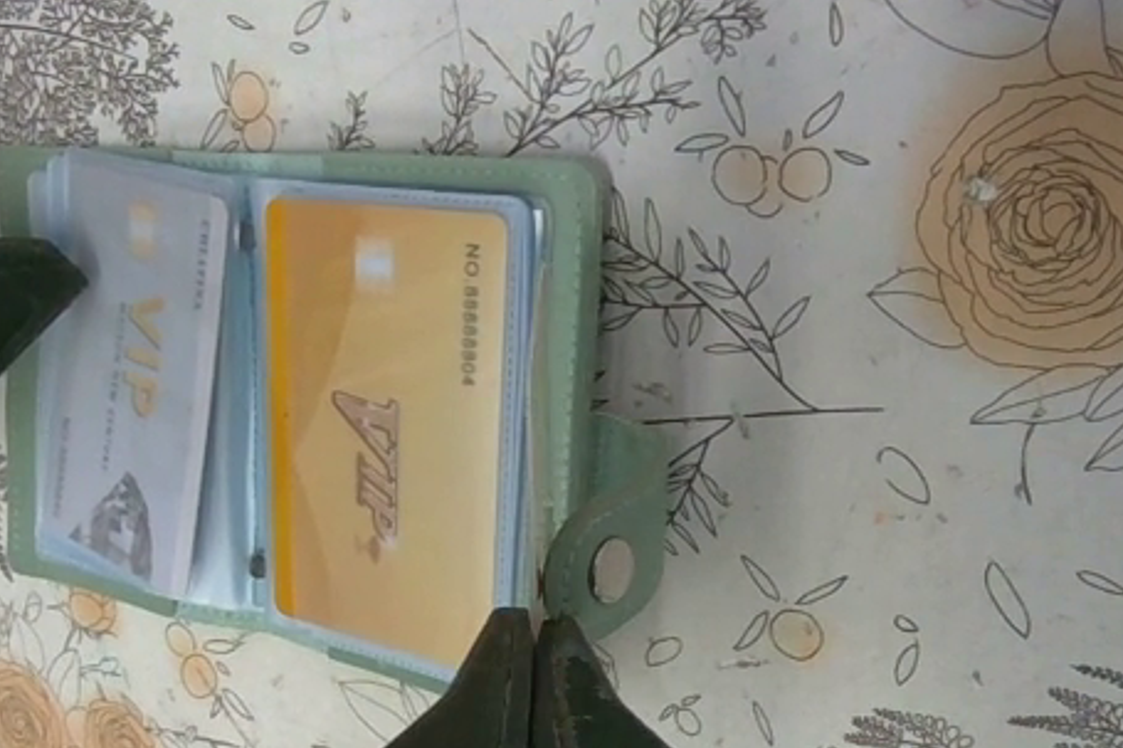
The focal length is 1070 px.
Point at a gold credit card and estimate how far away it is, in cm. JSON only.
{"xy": [383, 272], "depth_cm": 19.3}
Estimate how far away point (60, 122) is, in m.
0.241
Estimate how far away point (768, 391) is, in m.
0.177
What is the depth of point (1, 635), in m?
0.300
